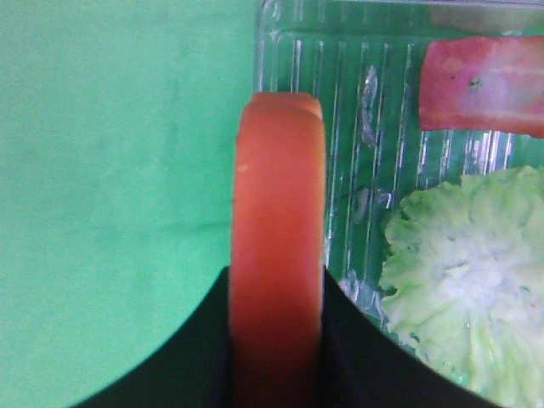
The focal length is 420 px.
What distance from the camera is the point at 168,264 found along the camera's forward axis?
228mm

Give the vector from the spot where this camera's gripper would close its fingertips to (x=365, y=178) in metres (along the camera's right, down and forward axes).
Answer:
(0.049, -0.035, 0.095)

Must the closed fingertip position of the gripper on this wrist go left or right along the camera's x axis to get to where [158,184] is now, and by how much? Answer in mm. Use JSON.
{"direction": "left", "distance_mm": 59}

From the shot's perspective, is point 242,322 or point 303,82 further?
point 303,82

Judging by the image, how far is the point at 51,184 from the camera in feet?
0.730

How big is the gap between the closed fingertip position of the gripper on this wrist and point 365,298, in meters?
0.121

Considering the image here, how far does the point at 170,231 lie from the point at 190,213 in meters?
0.015

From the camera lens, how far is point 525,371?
188 millimetres

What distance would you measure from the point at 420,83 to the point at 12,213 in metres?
0.221

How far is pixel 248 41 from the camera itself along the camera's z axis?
0.676ft

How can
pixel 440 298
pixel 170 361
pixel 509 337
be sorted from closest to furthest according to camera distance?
pixel 170 361 < pixel 509 337 < pixel 440 298

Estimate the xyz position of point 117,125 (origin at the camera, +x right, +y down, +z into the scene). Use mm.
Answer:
(-78, -31, 216)

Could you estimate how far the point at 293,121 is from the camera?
0.271 ft

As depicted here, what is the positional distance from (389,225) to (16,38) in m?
0.210

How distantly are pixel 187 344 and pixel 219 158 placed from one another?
14.5 cm

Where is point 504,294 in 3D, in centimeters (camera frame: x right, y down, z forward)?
(10.9, 5.1, 19.7)

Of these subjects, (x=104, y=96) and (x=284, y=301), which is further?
(x=104, y=96)

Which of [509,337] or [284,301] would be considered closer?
[284,301]

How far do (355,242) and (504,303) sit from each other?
7.3 centimetres

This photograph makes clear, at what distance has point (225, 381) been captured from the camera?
0.260 feet

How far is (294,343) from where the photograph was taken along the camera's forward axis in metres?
0.081

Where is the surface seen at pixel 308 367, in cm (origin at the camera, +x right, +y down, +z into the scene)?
(0.7, 3.5, 8.2)

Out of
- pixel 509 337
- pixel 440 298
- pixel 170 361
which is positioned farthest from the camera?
pixel 440 298

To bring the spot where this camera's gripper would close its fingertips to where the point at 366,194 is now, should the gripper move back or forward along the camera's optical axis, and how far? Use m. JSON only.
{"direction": "forward", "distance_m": 0.096}

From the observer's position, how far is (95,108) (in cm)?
21.4

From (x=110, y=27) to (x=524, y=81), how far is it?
0.646ft

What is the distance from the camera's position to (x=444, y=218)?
0.213 m
